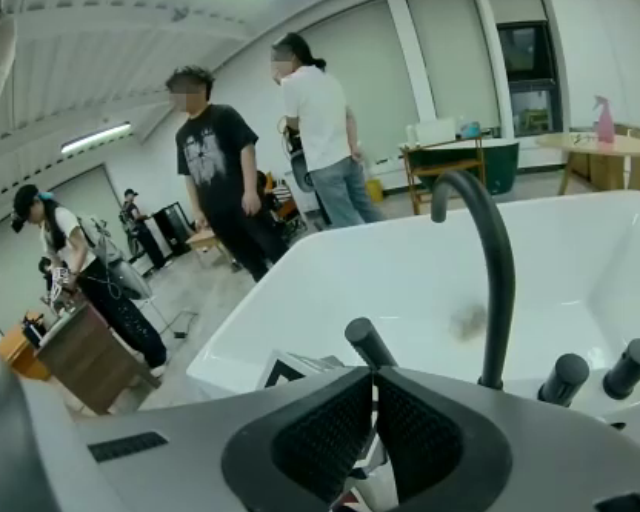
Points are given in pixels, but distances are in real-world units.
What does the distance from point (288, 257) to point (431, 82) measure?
9.076ft

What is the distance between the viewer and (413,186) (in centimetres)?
193.1

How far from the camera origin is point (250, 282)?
90.60 inches

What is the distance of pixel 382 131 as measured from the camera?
2733 millimetres

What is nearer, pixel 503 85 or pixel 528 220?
pixel 528 220

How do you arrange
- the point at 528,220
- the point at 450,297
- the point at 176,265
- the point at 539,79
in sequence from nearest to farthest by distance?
the point at 528,220 < the point at 450,297 < the point at 539,79 < the point at 176,265

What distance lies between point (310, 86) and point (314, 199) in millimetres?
1938

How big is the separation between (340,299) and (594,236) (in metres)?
1.066

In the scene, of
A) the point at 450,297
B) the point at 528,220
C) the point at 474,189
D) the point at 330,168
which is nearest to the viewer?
the point at 474,189

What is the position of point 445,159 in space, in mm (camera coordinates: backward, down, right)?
(-1854, -921, 1127)

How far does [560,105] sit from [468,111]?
3.975ft

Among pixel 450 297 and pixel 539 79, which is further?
pixel 539 79

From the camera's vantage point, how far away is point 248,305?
2.460 ft

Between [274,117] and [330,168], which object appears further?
[274,117]

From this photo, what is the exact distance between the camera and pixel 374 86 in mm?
2470

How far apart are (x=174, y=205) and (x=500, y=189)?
557.8 cm

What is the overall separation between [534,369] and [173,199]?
5.885 meters

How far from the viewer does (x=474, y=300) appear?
75.6cm

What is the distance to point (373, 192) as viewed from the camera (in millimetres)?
2813

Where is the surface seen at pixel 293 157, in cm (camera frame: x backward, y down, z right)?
(-242.3, -103.8, -31.3)

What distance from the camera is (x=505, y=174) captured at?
5.668 ft

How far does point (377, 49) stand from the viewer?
2208 millimetres

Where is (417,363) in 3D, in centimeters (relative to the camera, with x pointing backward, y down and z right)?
(-76.6, 40.7, 34.6)
